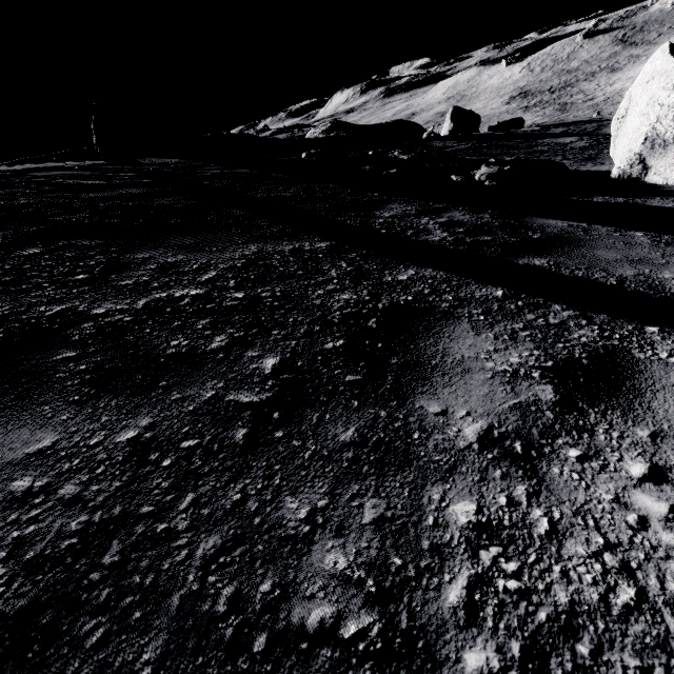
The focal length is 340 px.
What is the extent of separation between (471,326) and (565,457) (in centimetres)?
100

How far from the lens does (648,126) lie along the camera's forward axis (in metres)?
7.29

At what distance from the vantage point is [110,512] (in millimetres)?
1029

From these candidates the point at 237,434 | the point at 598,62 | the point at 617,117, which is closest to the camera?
the point at 237,434

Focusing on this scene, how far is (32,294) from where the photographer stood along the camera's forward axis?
2.25m

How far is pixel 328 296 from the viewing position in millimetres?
2443

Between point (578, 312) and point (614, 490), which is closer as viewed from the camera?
point (614, 490)

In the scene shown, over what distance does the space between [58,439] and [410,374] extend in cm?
148

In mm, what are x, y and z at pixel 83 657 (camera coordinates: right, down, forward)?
(-565, 715, 751)

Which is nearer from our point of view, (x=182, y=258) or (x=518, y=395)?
(x=518, y=395)

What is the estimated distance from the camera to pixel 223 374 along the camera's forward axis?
1625 millimetres

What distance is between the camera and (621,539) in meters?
0.98

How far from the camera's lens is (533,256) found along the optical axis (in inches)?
131

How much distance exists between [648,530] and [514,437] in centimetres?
44

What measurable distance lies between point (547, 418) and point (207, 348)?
1655mm

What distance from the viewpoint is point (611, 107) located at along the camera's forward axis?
148ft

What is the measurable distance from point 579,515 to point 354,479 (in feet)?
2.32

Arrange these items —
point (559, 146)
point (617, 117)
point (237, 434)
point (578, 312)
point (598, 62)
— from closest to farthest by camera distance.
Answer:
point (237, 434)
point (578, 312)
point (617, 117)
point (559, 146)
point (598, 62)

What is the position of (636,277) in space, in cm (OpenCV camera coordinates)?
(254, -50, 285)

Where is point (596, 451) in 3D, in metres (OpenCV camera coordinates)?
(0.97, 0.43, 1.27)

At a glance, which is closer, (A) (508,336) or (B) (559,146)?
(A) (508,336)

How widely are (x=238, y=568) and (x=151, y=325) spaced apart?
1510 mm

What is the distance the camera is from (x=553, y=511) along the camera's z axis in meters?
1.07
